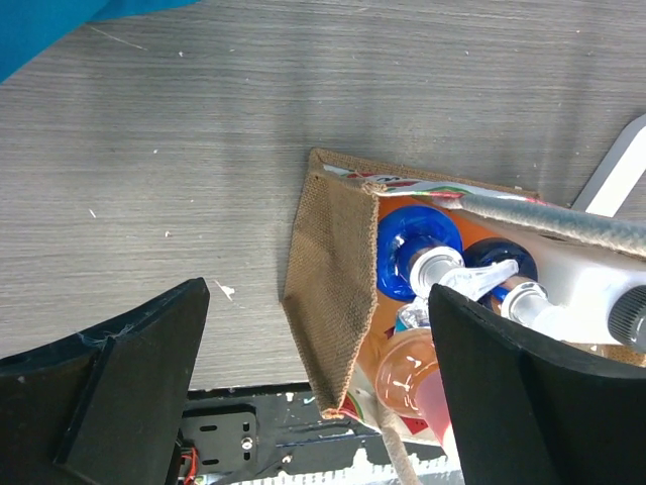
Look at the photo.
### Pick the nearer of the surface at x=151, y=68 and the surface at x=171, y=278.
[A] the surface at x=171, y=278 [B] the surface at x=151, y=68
B

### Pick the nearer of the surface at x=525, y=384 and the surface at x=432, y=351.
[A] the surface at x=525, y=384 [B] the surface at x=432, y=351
A

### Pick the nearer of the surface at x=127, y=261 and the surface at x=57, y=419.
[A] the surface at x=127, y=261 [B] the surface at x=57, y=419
B

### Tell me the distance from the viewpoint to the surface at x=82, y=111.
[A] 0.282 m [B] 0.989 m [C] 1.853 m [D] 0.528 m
A

